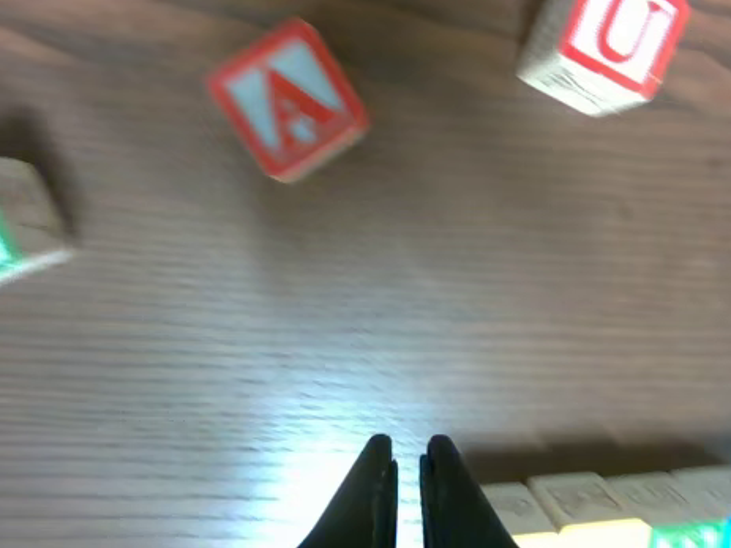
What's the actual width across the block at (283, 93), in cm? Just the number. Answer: 3.0
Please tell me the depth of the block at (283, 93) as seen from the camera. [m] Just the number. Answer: 0.128
